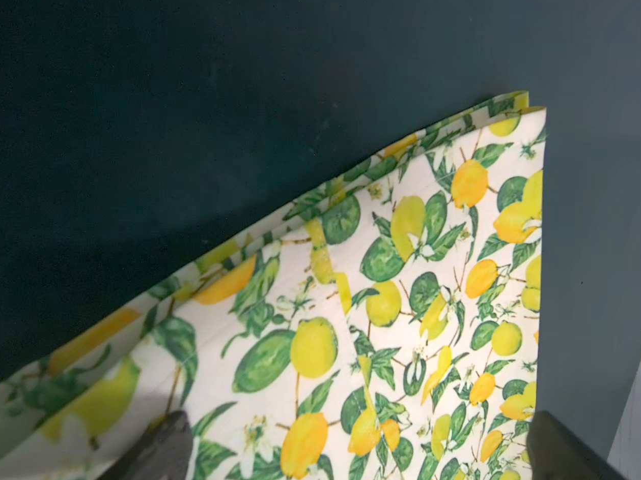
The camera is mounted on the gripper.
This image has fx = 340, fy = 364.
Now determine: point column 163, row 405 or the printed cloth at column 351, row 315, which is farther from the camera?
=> printed cloth at column 351, row 315
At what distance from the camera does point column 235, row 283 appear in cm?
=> 10.1
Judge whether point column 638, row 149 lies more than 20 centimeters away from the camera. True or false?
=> True.
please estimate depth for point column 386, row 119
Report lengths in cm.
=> 13.5
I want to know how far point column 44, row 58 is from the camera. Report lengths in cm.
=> 8.4
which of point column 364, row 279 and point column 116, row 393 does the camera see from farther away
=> point column 364, row 279
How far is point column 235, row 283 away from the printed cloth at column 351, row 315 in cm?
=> 5.0
